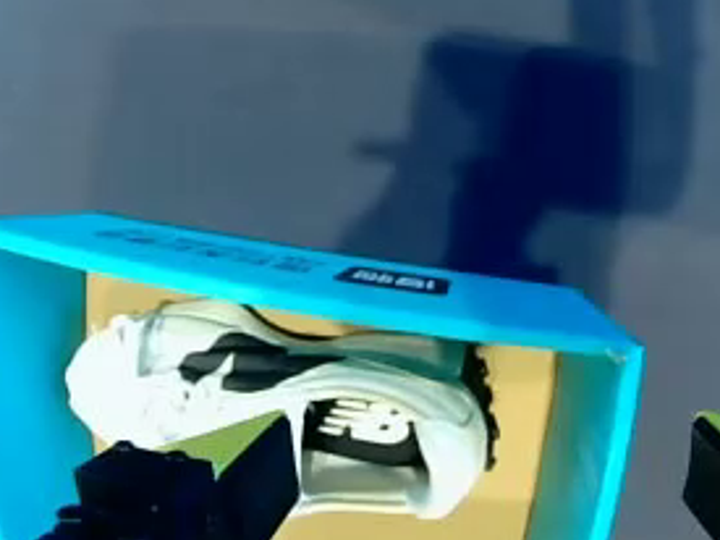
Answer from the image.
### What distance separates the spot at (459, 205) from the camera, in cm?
The depth is 34.6 centimetres.

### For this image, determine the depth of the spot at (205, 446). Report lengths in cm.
I'd estimate 9.4 centimetres.

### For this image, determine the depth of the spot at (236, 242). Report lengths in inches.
Roughly 14.0 inches.

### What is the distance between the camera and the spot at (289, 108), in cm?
The spot at (289, 108) sits about 36.2 centimetres away.

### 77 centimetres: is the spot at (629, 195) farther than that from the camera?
no

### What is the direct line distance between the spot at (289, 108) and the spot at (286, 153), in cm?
Roughly 3.0 centimetres.

